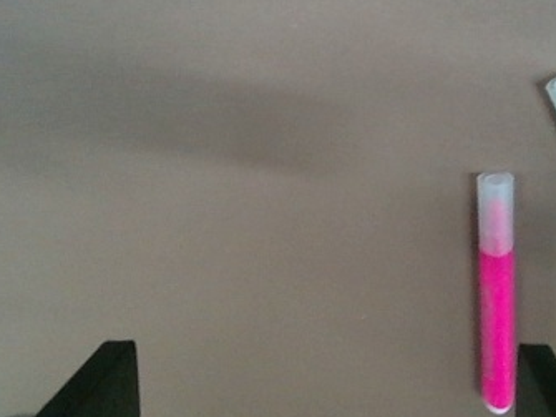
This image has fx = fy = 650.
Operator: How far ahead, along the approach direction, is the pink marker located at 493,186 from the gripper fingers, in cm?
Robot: Around 11.5cm forward.
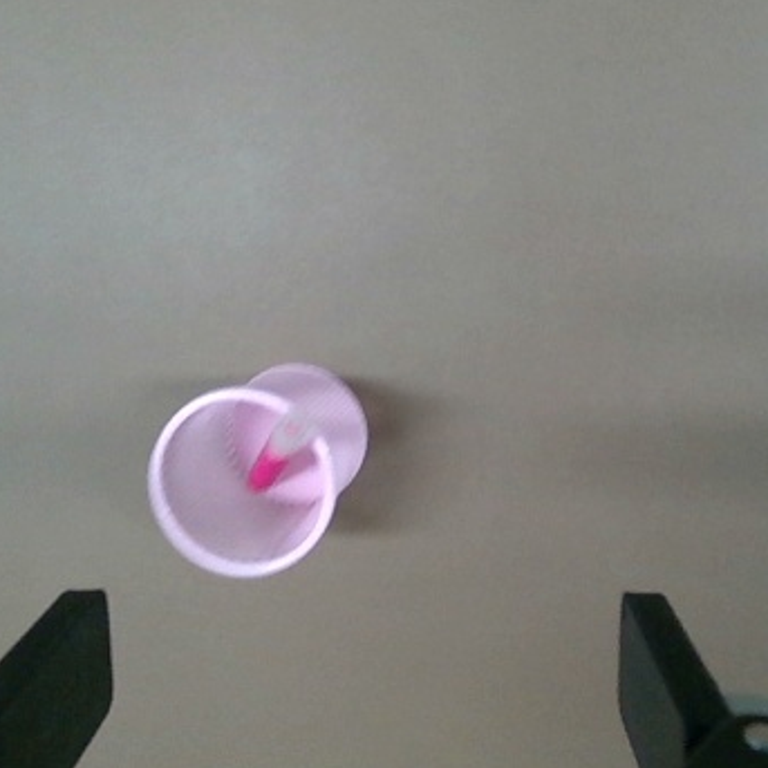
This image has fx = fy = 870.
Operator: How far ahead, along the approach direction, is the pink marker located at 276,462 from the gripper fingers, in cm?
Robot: Around 31.9cm forward.
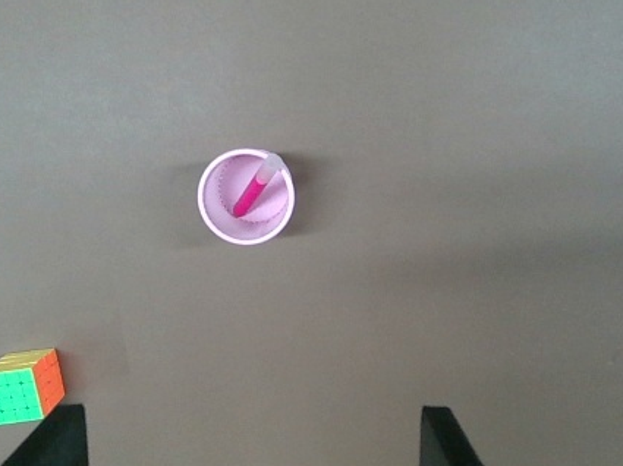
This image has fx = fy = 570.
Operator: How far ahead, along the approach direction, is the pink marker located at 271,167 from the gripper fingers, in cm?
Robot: Around 41.1cm forward.
